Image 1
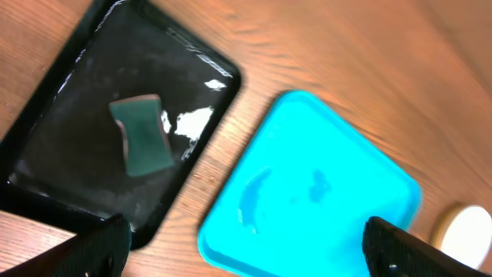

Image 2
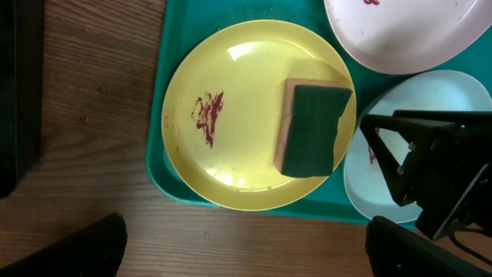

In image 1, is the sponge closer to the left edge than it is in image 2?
yes
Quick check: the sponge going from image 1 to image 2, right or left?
right
